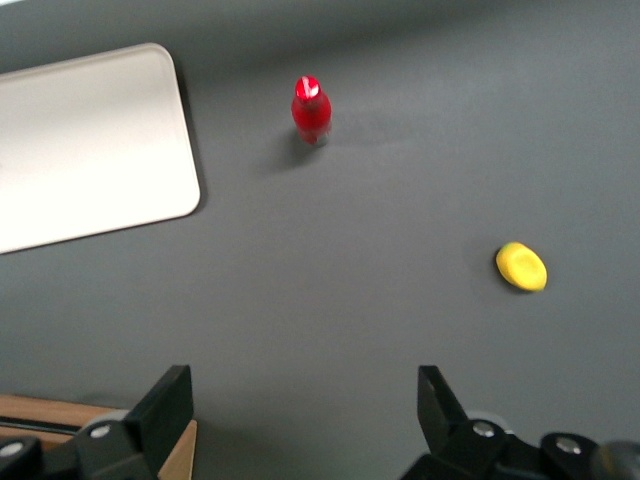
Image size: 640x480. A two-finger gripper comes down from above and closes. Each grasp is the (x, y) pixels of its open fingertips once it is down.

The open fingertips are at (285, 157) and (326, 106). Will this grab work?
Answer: No

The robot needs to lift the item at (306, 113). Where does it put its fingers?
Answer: [[286, 96], [332, 103]]

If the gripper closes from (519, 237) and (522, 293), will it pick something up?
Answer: Yes

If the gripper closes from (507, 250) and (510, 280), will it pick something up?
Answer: No

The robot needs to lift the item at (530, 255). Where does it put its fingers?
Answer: [[510, 292], [521, 238]]

